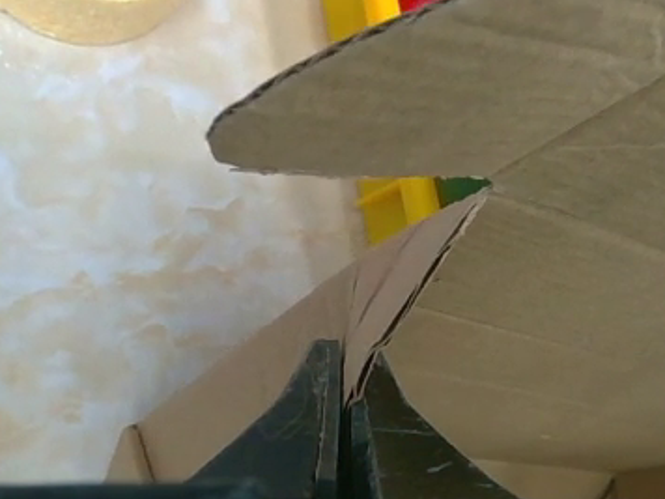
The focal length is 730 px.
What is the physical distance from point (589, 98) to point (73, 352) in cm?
23.5

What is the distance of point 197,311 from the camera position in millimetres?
312

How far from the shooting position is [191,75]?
0.339 meters

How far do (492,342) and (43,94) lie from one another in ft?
0.699

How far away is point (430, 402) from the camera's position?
0.238 m

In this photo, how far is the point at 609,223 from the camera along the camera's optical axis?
0.421 ft

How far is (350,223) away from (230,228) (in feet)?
0.215

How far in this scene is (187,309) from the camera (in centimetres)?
30.9

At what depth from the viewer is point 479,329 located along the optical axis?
178mm

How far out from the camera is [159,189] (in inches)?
12.47

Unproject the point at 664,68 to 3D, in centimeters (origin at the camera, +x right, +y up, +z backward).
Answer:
(4.2, 2.3, -9.2)

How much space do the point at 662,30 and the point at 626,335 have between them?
11.3 centimetres

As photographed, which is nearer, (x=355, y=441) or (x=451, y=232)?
(x=355, y=441)

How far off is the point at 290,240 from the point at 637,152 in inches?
9.69

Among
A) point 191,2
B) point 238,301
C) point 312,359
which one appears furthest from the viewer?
point 191,2

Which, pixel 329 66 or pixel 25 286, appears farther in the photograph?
pixel 25 286

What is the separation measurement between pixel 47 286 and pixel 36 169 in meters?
0.048

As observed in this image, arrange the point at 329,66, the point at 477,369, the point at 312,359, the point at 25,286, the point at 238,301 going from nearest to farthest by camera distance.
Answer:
1. the point at 329,66
2. the point at 312,359
3. the point at 477,369
4. the point at 25,286
5. the point at 238,301

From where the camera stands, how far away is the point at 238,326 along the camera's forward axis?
1.050ft

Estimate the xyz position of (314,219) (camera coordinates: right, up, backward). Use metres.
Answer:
(-0.009, 0.014, -0.356)

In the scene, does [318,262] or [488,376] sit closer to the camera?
[488,376]

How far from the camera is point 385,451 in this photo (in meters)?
0.088

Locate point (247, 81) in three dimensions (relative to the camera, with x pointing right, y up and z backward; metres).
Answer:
(-0.041, 0.081, -0.355)
